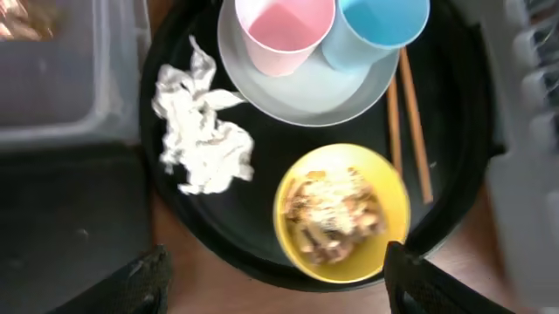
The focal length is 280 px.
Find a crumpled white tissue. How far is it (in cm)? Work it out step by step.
Position in the image: (203, 139)
Edge pixels: (190, 36), (213, 193)
Size in the image = sqrt((213 - 190)^2 + (193 - 36)^2) = 159 px
Actual size: about 16.1 cm
Depth = focal length * actual size / size in the image = 280 * 16.1 / 159 = 28.4 cm
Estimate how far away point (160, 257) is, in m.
0.087
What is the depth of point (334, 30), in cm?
24.4
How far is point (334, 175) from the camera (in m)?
0.287
